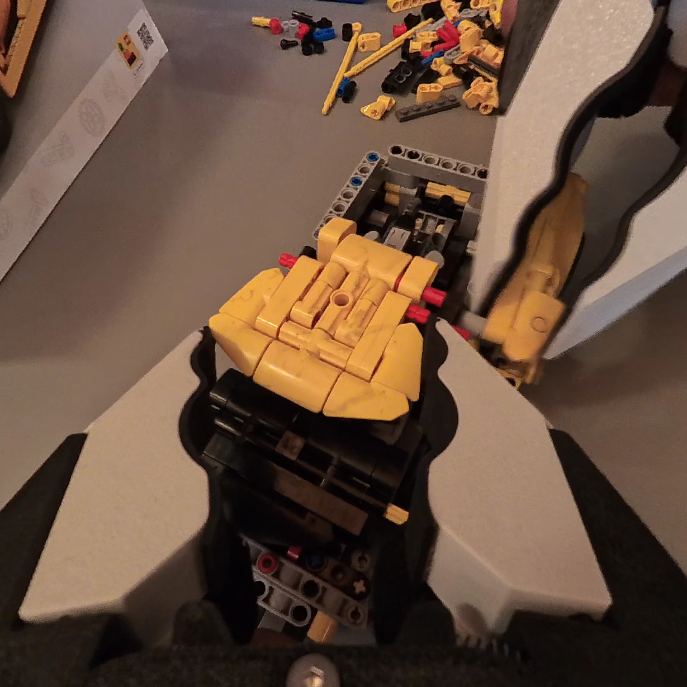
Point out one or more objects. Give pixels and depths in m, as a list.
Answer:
- yellow hood block [327,333]: 0.140 m
- part-built brick car [309,461]: 0.140 m
- grey table [135,240]: 0.247 m
- yellow side panel [542,252]: 0.170 m

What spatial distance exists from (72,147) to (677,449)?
1.138 feet

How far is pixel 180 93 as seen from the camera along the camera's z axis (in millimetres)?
310

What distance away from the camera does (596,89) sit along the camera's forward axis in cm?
13.1

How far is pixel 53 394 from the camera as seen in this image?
0.202 metres

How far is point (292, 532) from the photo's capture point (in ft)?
0.431

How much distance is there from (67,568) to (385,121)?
0.960 feet

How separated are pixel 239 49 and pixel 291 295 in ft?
0.906

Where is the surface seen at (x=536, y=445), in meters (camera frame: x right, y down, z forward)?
(0.037, 0.020, 0.089)

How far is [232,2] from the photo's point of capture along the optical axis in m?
0.365

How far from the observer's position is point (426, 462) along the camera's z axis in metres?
0.147

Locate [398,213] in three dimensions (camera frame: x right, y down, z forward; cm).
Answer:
(2.4, -5.9, 21.4)

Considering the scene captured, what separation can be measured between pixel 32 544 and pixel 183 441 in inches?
1.14

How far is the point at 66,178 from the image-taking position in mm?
265

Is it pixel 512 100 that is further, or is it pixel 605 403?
pixel 605 403

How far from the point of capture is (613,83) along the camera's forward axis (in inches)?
5.08
